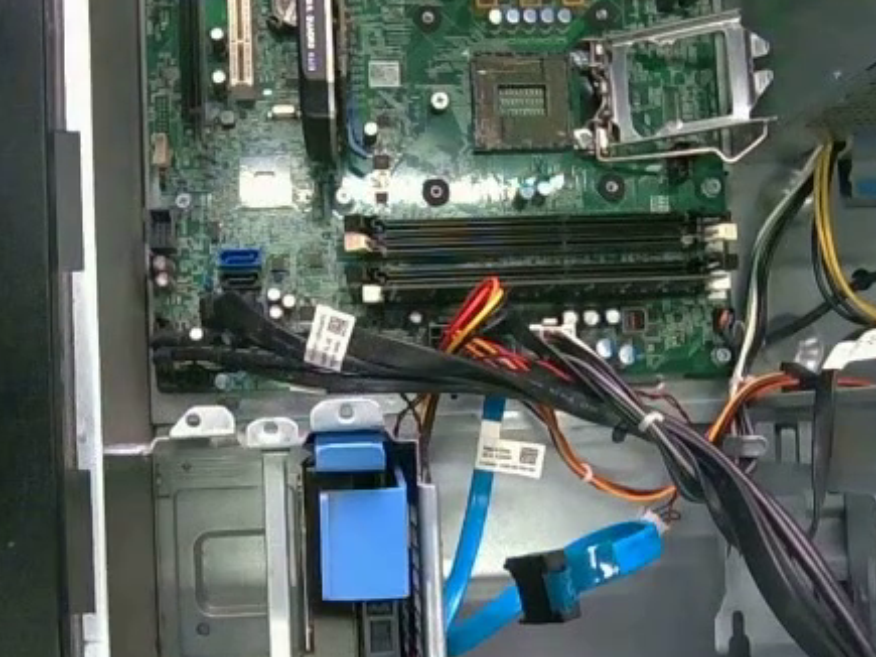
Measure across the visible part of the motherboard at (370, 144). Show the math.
Physical size ~ 23.3 cm
Opposite edges: (150, 144), (709, 144)
Apparent size = 709 - 150 = 559 px
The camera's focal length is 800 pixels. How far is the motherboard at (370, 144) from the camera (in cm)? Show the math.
Distance from the camera = focal length * physical size / apparent size = 800 * 23.3 / 559 = 33.3 cm
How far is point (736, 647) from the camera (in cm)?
29.7
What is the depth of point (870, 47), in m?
0.258
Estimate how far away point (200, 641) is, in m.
0.340
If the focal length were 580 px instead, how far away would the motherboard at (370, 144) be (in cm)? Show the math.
Distance from the camera = focal length * physical size / apparent size = 580 * 23.3 / 559 = 24.2 cm
